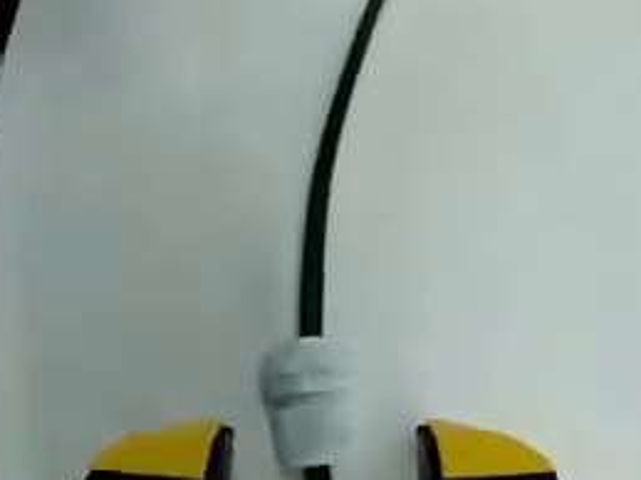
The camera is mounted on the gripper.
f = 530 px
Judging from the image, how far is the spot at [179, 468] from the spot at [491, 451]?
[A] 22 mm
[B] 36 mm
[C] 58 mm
C
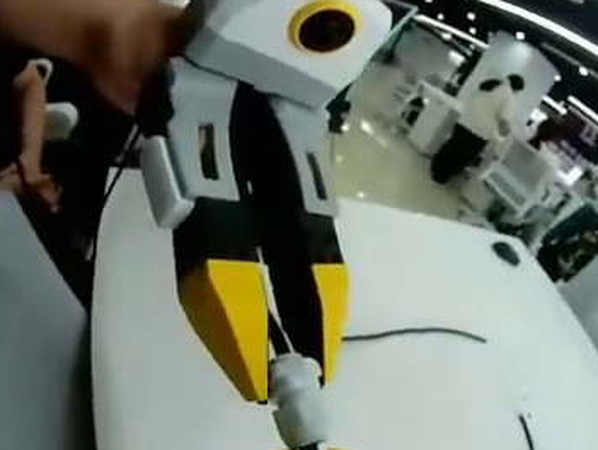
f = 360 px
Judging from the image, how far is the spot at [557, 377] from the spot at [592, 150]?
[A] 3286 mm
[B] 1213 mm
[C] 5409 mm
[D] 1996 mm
A
